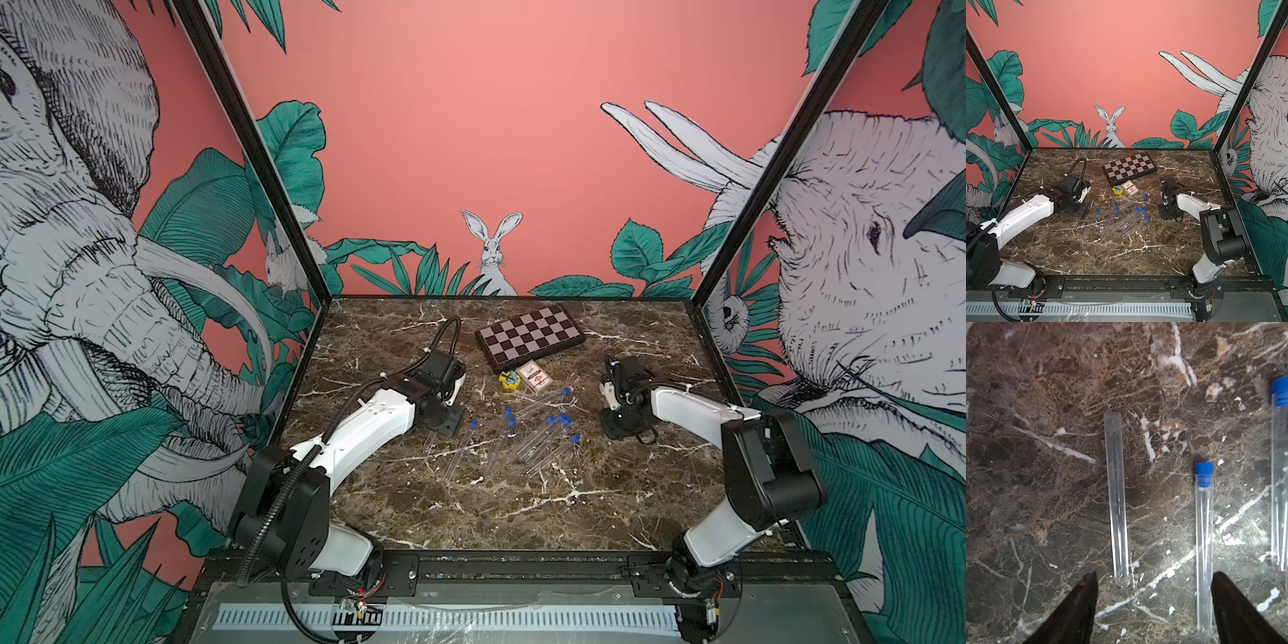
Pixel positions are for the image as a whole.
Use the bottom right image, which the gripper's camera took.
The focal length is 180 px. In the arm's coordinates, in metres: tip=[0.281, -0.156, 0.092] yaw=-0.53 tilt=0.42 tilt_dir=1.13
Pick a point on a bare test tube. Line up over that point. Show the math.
Bare test tube: at (1117, 500)
Where the gripper would land: (1155, 529)
Error right in the image ~ -0.035 m
Error up in the image ~ 0.027 m
Image right, in the arm's axes = (cos(yaw), sin(yaw)) = (cos(-0.53), sin(-0.53)) = (0.863, -0.506)
Image up, in the arm's axes = (-sin(yaw), cos(yaw)) = (0.506, 0.863)
Move = error right * image right + error up * image up = -0.035 * (0.863, -0.506) + 0.027 * (0.506, 0.863) = (-0.017, 0.041) m
New position = tip + move = (0.281, -0.156) + (-0.017, 0.041) = (0.264, -0.115) m
Length of the move = sqrt((-0.017)**2 + 0.041**2) = 0.044 m
Lined up before moving (within 0.02 m)? 0.044 >= 0.02, so no
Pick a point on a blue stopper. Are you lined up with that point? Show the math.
Blue stopper: at (1204, 474)
Where the gripper would land: (1155, 529)
Error right in the image ~ 0.043 m
Error up in the image ~ 0.051 m
Image right, in the arm's axes = (cos(yaw), sin(yaw)) = (cos(-0.53), sin(-0.53)) = (0.863, -0.506)
Image up, in the arm's axes = (-sin(yaw), cos(yaw)) = (0.506, 0.863)
Move = error right * image right + error up * image up = 0.043 * (0.863, -0.506) + 0.051 * (0.506, 0.863) = (0.063, 0.022) m
New position = tip + move = (0.281, -0.156) + (0.063, 0.022) = (0.344, -0.134) m
Length of the move = sqrt(0.063**2 + 0.022**2) = 0.067 m
Lined up (within 0.02 m)? 0.067 >= 0.02, so no
